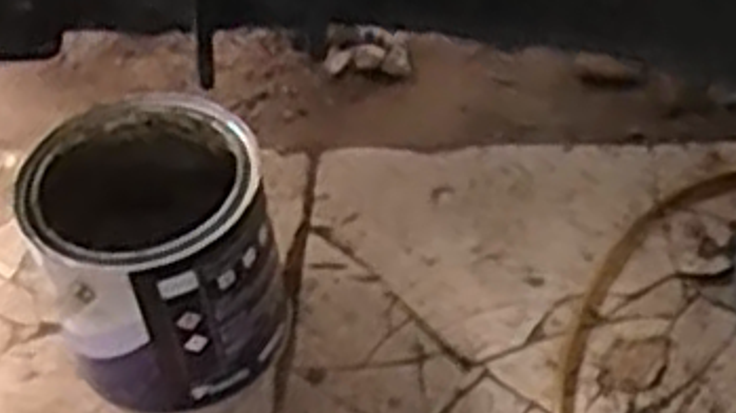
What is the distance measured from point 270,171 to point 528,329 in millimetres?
240

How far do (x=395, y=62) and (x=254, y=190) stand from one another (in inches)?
11.22

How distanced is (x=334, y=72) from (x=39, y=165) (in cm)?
31.0

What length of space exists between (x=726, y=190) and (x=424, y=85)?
0.838ft

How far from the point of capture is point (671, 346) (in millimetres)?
830

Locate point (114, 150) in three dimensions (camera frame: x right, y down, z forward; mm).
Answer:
(-161, -36, 811)

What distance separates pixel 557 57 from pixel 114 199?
1.243 feet

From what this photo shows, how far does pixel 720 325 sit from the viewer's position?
0.836m

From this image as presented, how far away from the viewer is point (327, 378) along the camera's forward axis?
2.794ft

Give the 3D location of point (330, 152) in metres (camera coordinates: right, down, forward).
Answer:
(-0.029, -0.042, 0.976)

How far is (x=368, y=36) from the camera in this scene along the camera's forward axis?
3.367 ft

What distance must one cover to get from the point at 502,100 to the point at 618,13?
0.724m

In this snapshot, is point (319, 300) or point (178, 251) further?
point (319, 300)

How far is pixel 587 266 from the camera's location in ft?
2.860

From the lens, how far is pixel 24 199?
0.763 m

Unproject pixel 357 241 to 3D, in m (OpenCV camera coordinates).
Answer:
(-0.008, 0.025, 0.912)

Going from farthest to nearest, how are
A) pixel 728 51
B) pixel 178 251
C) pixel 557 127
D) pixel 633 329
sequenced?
pixel 557 127 → pixel 633 329 → pixel 178 251 → pixel 728 51

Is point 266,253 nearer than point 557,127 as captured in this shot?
Yes

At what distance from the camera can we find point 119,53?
1054 mm

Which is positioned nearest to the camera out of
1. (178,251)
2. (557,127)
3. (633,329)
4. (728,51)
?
(728,51)

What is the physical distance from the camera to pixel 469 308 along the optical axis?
34.13 inches

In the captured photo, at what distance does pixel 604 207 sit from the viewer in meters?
0.896

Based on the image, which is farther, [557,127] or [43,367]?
[557,127]
